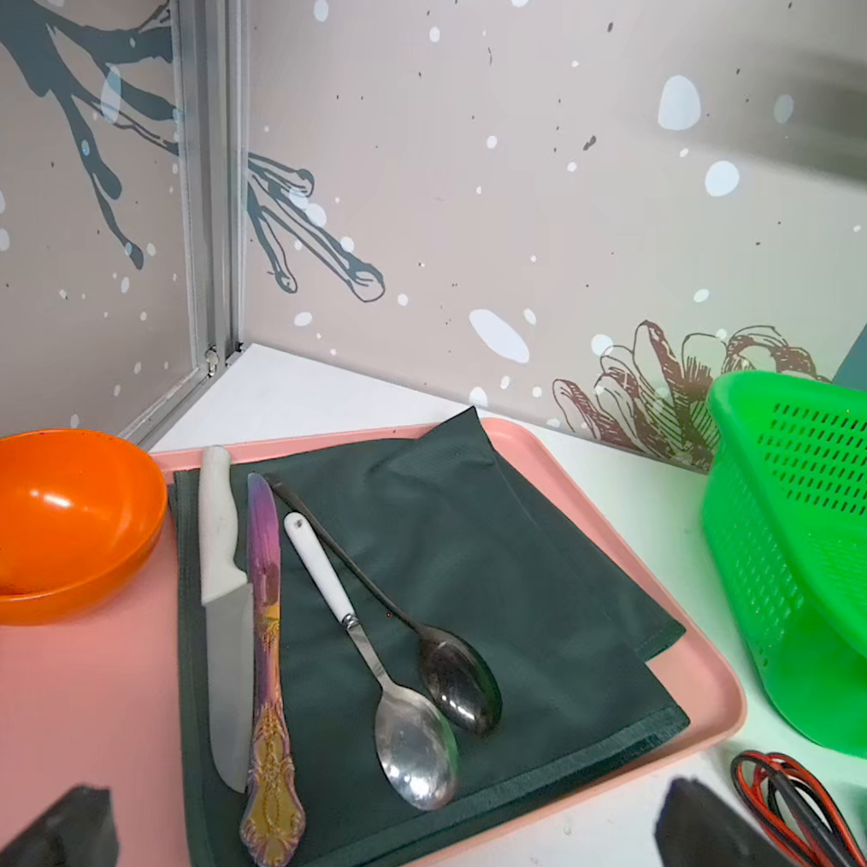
In the direction the gripper is pointing, how far off is the pink tray at x=40, y=742 (millimeters)? Format: JSON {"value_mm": 113}
What lateral offset do the fingertips have to make up to be aligned with the pink tray at x=40, y=742 (millimeters)? Format: JSON Count left as positive. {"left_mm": 151}
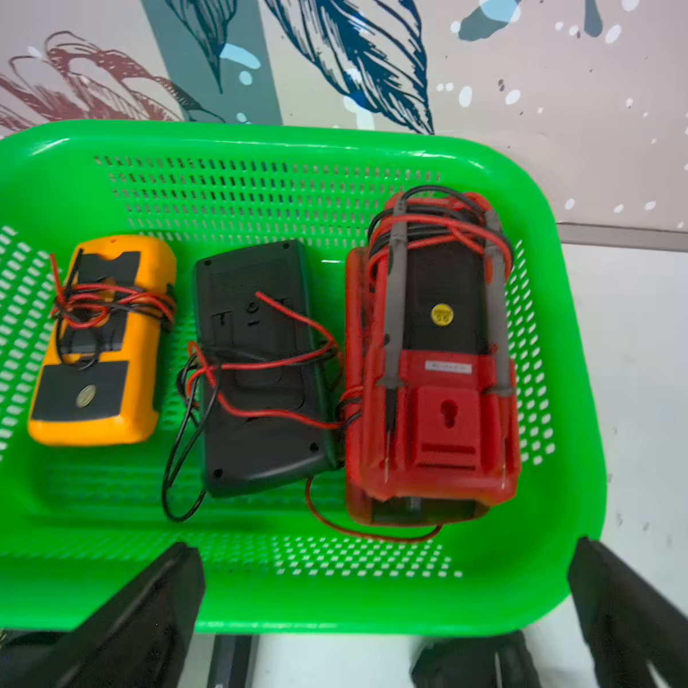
In the direction the gripper is pointing, how far off is the yellow multimeter at x=98, y=351 (millimeters)? Format: JSON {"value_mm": 154}
What lateral offset do the fingertips have to make up to be aligned with the yellow multimeter at x=98, y=351 (millimeters)? Format: JSON Positive means left. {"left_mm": 184}
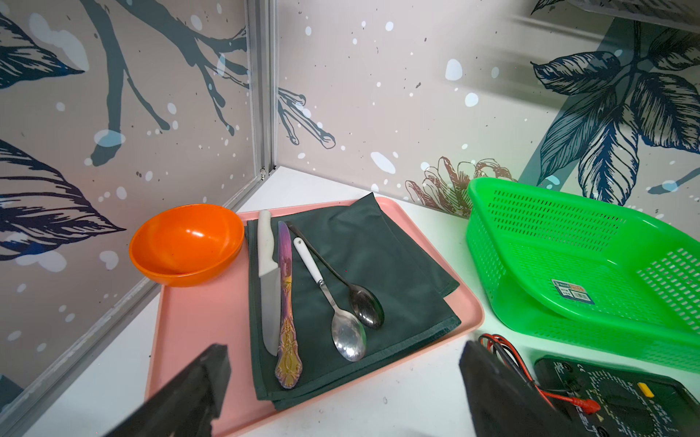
In the direction the gripper is pointing, how far off is the pink tray at x=190, y=322 (millimeters)? Format: JSON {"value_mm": 124}
What lateral offset do the fingertips have to make up to be aligned with the pink tray at x=190, y=322 (millimeters)? Format: JSON Use signs: + is left. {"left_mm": 167}
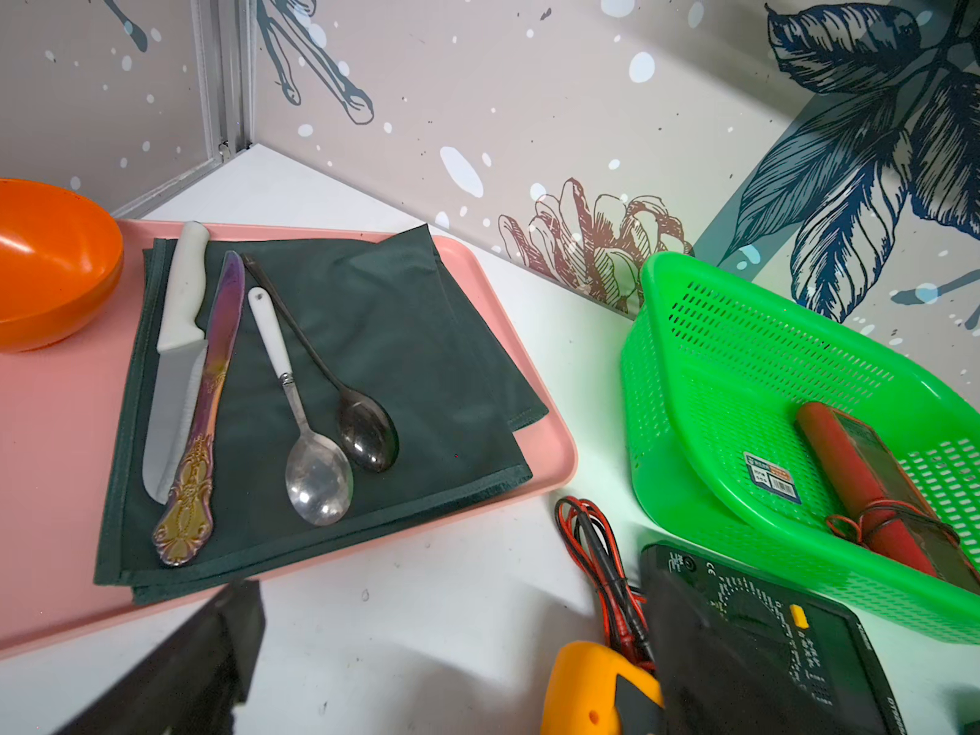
In the direction the gripper is pointing, how far off is the tray at x=2, y=508 (millimeters)? Format: JSON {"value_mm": 84}
What lateral offset do the fingertips have to make up to be aligned with the tray at x=2, y=508 (millimeters)? Format: JSON Use signs: + is left. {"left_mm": 218}
